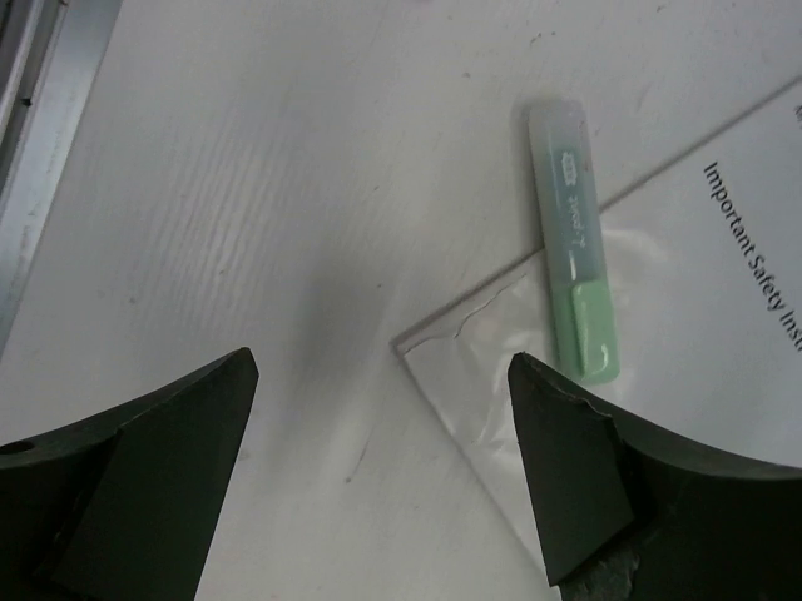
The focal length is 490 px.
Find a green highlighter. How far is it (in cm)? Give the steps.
Pixel: (558, 125)
Endpoints: (556, 101), (591, 383)
Span in the image = sqrt((591 - 556)^2 + (383 - 101)^2) = 284 px
Actual span ≈ 12.0 cm
Depth = focal length * actual span / span in the image = 490 * 12.0 / 284 = 20.7 cm
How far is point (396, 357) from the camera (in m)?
0.22
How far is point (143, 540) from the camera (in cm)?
8.6
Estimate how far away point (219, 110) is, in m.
0.20
